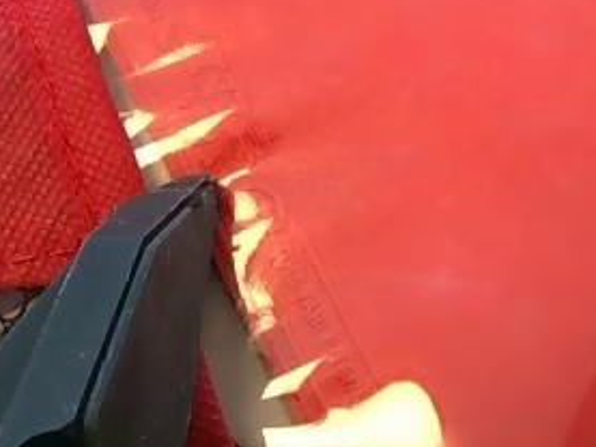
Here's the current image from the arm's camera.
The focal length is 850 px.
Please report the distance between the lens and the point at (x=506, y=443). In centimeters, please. About 11.2 cm.
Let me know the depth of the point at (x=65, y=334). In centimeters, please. 8.6 cm.
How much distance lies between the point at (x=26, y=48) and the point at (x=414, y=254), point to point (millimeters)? That's roughly 62 mm.
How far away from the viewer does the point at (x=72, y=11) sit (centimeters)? I'd estimate 12.7 cm.
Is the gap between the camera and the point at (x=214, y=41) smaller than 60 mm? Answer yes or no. no
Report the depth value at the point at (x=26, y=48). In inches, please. The point at (x=26, y=48) sits about 4.9 in away.
